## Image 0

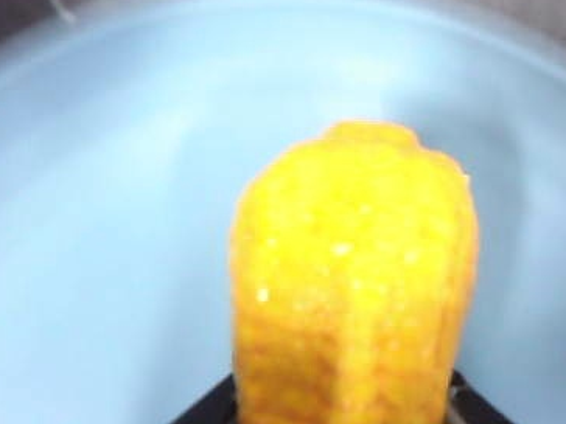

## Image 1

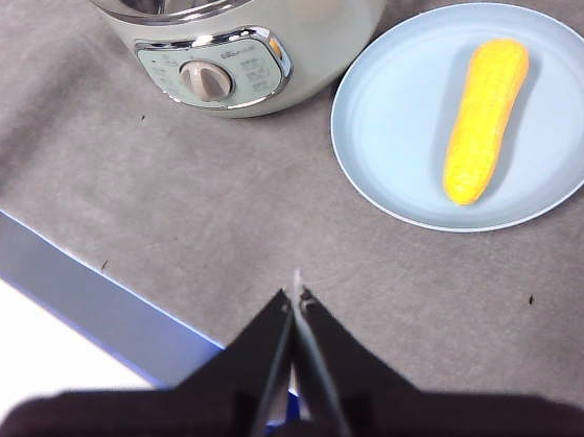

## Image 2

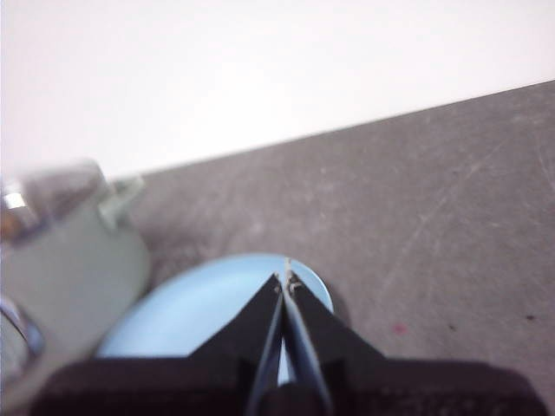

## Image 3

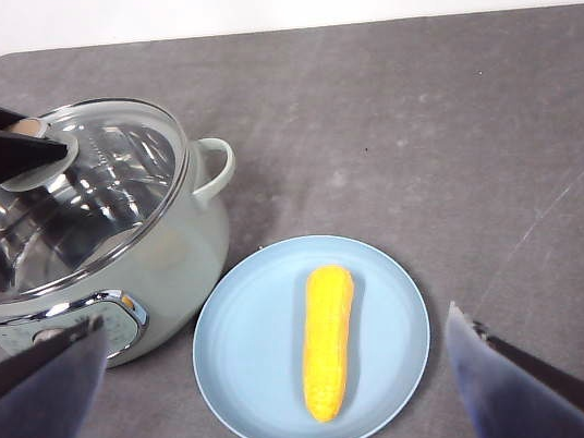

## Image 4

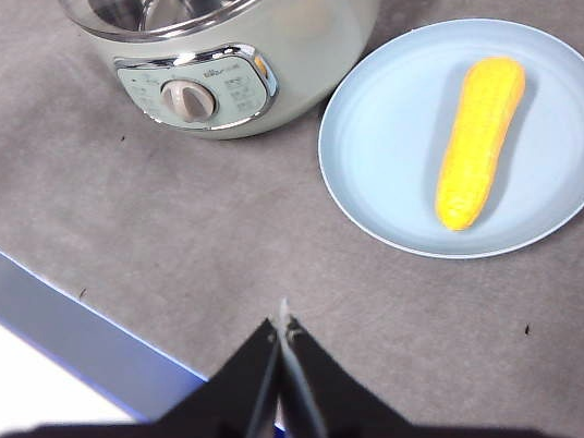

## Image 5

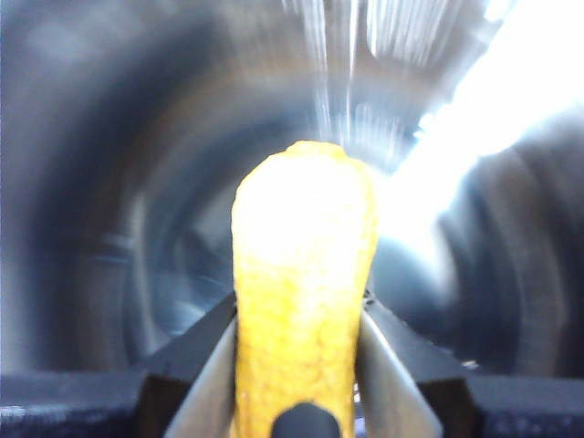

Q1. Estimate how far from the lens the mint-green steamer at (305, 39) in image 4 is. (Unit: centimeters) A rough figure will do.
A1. Approx. 36 centimeters

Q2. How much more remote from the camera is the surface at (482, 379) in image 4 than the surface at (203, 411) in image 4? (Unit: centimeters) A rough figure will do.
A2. Approx. 23 centimeters

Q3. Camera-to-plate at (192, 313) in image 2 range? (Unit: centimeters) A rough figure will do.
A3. Approx. 38 centimeters

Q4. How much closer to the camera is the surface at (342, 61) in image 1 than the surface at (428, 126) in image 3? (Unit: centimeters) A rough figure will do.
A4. 19 centimeters

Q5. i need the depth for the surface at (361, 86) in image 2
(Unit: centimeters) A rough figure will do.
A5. Approx. 72 centimeters

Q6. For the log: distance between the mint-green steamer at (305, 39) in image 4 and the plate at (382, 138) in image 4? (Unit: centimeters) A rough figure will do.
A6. Approx. 10 centimeters

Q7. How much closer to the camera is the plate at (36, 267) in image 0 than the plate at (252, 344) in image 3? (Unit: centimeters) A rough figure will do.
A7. 27 centimeters

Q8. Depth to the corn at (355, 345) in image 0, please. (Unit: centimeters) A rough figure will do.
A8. Approx. 10 centimeters

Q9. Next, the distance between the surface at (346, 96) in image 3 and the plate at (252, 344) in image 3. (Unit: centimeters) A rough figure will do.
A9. Approx. 37 centimeters

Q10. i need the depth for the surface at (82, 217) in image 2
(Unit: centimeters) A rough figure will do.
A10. Approx. 34 centimeters

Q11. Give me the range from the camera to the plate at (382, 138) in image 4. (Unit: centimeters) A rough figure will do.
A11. Approx. 40 centimeters

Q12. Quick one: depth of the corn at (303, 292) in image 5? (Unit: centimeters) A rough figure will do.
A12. Approx. 10 centimeters

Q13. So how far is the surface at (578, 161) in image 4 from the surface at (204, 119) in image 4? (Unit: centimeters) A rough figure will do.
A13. Approx. 27 centimeters

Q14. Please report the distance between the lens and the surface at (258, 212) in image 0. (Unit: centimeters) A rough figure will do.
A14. Approx. 11 centimeters

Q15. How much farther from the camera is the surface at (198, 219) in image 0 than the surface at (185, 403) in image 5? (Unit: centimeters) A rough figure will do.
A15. 8 centimeters

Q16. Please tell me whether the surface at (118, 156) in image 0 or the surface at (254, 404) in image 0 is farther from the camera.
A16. The surface at (118, 156) in image 0

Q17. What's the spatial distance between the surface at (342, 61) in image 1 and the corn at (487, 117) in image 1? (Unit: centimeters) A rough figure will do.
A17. Approx. 13 centimeters

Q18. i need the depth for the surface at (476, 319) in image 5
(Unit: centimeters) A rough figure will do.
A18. Approx. 20 centimeters

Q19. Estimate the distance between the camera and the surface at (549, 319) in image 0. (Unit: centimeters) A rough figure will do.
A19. Approx. 14 centimeters

